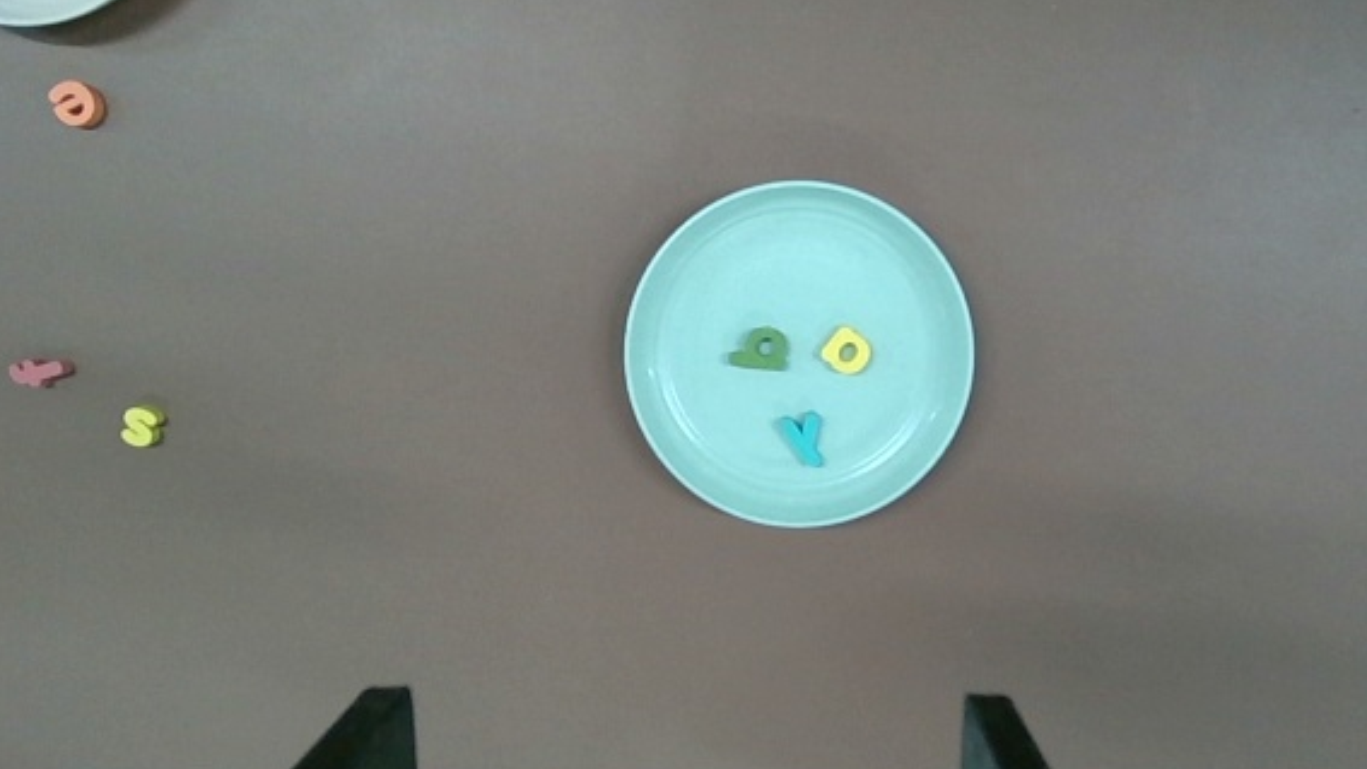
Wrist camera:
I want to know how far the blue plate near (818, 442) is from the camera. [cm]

55.7 cm

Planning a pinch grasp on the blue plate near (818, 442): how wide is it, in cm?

19.8 cm

